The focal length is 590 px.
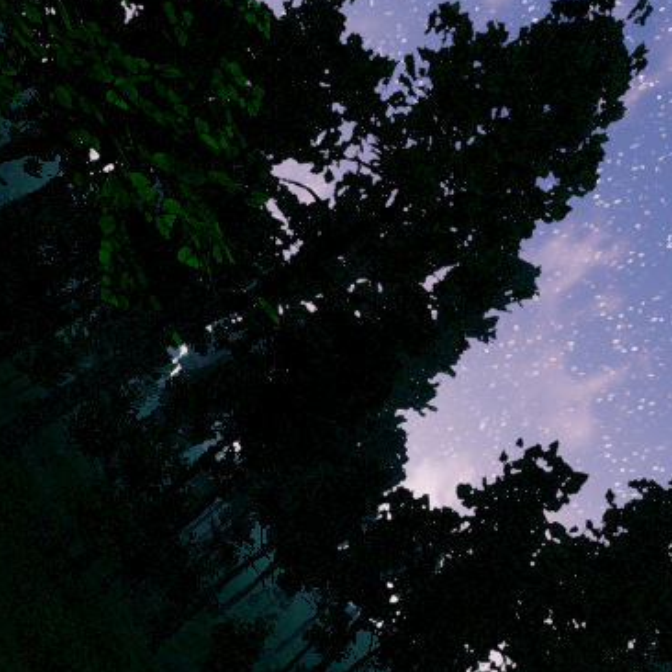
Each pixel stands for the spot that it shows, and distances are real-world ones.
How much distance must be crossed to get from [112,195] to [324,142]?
1242 inches

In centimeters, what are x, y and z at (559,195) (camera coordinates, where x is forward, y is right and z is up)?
(4342, 1493, 939)

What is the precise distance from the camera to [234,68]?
8.38 m

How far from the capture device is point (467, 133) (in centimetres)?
3997

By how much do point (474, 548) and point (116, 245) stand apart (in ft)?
155

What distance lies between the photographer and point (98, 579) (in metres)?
39.1

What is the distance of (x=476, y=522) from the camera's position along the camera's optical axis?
172ft

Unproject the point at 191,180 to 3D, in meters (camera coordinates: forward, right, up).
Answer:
(8.34, -2.07, 2.15)

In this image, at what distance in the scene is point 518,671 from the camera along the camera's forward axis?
52.5 metres

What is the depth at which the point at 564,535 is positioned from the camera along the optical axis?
202ft

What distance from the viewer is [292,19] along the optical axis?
46915 millimetres

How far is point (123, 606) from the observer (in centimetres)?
4289

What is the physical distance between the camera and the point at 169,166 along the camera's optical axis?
320 inches

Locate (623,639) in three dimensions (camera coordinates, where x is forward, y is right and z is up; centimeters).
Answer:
(4735, 2274, -2446)
